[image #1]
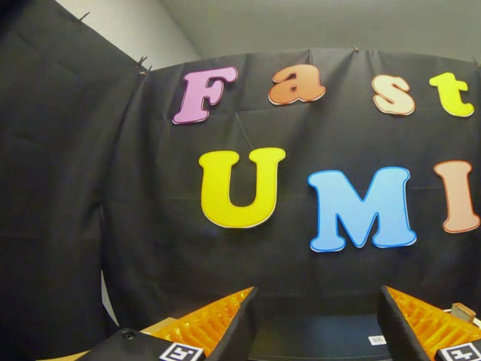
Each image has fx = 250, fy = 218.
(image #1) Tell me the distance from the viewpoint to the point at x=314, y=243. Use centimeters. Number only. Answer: 72.0
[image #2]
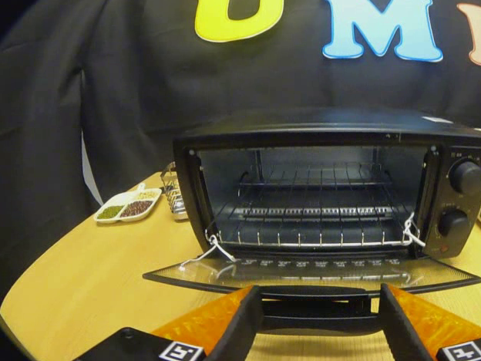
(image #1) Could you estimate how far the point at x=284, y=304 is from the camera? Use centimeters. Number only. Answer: 70.1
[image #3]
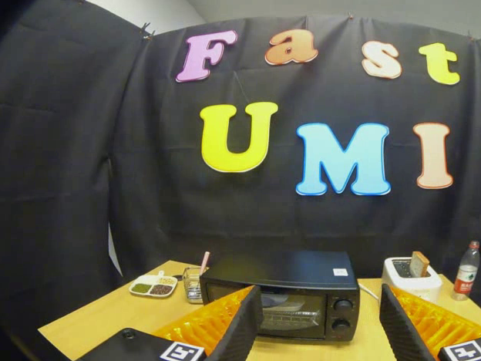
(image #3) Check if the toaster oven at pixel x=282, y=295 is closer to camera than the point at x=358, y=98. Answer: yes
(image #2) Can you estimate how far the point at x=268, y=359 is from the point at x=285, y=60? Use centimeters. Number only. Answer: 71.3
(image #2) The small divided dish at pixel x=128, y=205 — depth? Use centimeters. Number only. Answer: 51.5
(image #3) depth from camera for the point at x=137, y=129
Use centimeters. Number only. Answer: 113.8
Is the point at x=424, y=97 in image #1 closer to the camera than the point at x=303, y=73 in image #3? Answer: yes
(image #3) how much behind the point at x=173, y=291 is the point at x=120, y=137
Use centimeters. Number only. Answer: 47.3
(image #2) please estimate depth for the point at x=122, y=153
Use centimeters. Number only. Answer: 82.4
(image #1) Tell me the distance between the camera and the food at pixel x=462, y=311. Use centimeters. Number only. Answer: 29.7
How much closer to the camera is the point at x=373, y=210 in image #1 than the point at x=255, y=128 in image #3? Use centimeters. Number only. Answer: 29.2
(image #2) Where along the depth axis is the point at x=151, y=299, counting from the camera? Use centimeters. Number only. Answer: 25.6
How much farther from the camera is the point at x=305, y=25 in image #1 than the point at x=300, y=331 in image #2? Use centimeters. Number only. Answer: 160.1
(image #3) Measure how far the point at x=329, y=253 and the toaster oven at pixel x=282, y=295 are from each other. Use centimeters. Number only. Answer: 25.6
